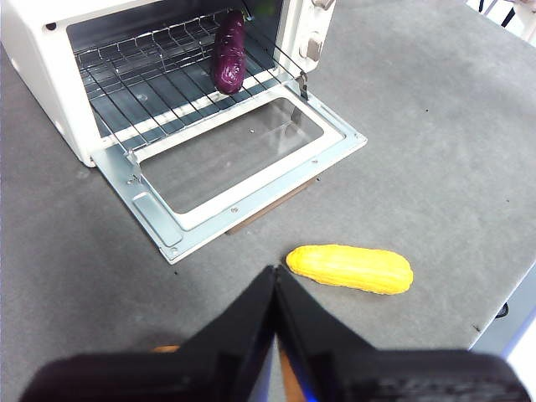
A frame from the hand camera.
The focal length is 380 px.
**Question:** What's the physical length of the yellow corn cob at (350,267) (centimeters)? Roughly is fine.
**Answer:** about 14 centimetres

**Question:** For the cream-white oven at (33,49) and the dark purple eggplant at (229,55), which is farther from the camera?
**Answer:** the dark purple eggplant

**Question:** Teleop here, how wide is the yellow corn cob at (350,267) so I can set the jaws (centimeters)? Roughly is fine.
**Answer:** about 4 centimetres

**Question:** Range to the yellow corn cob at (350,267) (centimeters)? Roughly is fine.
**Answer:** about 39 centimetres

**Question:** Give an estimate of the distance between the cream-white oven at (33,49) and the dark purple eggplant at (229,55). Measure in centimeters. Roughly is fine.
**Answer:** about 22 centimetres

